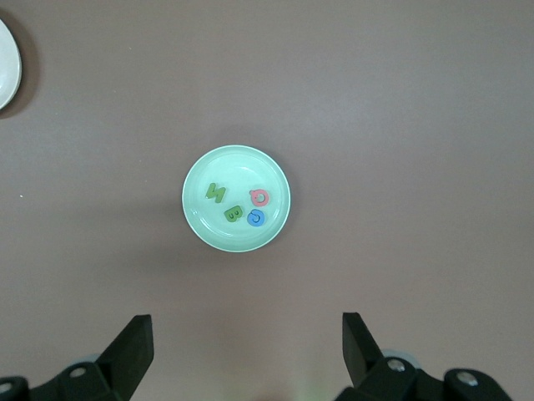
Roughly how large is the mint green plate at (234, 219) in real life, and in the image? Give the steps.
True span ≈ 19.7 cm
Edge pixels: (182, 198), (289, 198)
Apparent span = 289 - 182 = 107 px
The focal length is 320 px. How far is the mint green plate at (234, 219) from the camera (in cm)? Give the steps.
Depth = focal length * true span / apparent span = 320 * 19.7 / 107 = 58.9 cm
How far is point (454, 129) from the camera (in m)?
0.589
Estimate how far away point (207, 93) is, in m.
0.587
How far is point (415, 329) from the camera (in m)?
0.651
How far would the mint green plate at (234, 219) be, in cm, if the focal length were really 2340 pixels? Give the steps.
Depth = focal length * true span / apparent span = 2340 * 19.7 / 107 = 430.8 cm
